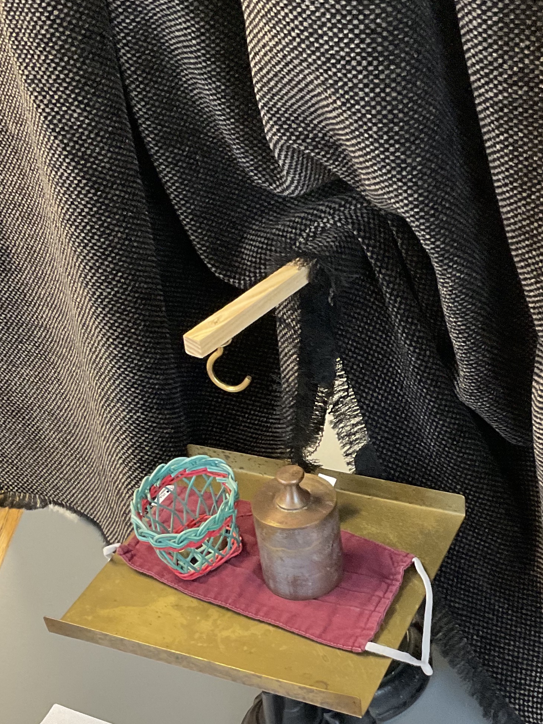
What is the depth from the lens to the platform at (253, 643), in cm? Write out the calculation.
Edges: (47, 619), (367, 709)
Physical size across the view ≈ 20.3 cm
Size in the image = sqrt((367 - 47)^2 + (709 - 619)^2) = 332 px
Focal length ≈ 1260 px
Distance = focal length * physical size / size in the image = 1260 * 20.3 / 332 = 77.0 cm
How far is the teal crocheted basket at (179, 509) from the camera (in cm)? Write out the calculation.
Edges: (185, 457), (186, 578)
Physical size across the view ≈ 7.4 cm
Size in the image = sqrt((186 - 185)^2 + (578 - 457)^2) = 121 px
Distance = focal length * physical size / size in the image = 1260 * 7.4 / 121 = 77.1 cm
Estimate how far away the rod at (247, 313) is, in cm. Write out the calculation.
Edges: (185, 351), (311, 264)
Physical size across the view ≈ 9.4 cm
Size in the image = sqrt((311 - 185)^2 + (351 - 264)^2) = 153 px
Distance = focal length * physical size / size in the image = 1260 * 9.4 / 153 = 77.4 cm
